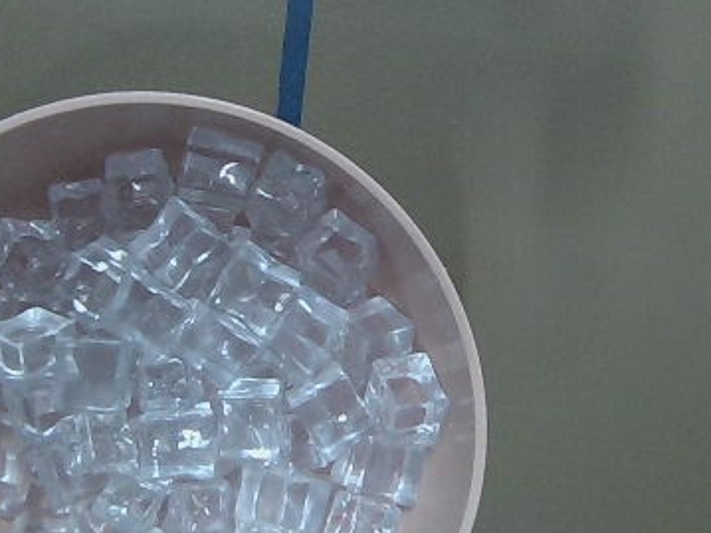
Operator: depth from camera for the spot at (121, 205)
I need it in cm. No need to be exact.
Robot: 32
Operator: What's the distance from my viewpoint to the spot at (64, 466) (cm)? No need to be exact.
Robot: 32
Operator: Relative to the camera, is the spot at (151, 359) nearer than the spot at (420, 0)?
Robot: yes
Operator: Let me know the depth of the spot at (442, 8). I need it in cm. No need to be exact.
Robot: 36
